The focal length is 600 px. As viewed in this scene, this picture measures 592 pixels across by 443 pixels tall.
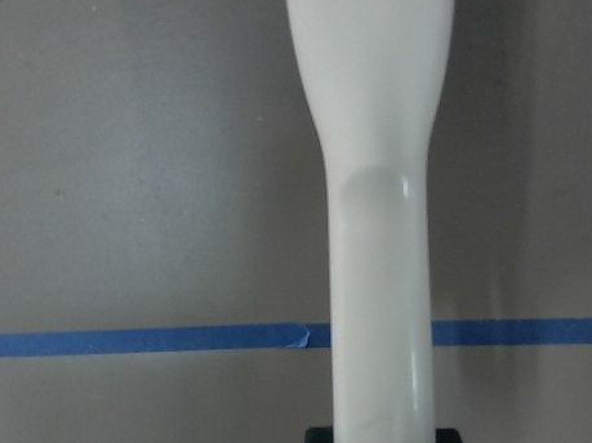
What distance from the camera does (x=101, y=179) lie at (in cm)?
22.1

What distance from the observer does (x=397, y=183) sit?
0.459 feet

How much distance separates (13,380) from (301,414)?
117mm

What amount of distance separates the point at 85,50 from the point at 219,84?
4.6cm

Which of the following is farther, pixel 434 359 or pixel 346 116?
pixel 434 359

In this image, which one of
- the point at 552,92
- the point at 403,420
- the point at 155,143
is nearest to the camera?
the point at 403,420

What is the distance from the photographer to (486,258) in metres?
0.20

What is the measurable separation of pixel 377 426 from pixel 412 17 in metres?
0.09

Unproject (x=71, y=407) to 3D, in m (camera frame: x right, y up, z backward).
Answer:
(-0.090, -0.075, -0.247)

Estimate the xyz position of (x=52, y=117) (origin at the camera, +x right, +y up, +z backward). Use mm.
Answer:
(-84, 36, -218)

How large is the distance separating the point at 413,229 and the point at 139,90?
115 millimetres

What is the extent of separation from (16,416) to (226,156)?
0.469ft

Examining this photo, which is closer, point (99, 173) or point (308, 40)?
point (308, 40)

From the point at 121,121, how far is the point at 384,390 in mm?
133

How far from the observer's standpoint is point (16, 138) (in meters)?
0.22

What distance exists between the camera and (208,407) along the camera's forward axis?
236mm

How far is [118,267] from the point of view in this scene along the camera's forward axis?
22.9 centimetres

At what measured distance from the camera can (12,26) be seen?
0.21 metres

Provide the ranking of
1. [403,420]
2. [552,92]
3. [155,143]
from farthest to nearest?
[155,143] > [552,92] > [403,420]

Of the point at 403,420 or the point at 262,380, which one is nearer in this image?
the point at 403,420

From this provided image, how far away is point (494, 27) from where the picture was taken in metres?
0.18

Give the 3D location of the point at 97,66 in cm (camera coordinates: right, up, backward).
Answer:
(-6.6, 5.2, -21.0)

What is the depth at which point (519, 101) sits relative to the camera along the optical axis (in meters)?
0.19
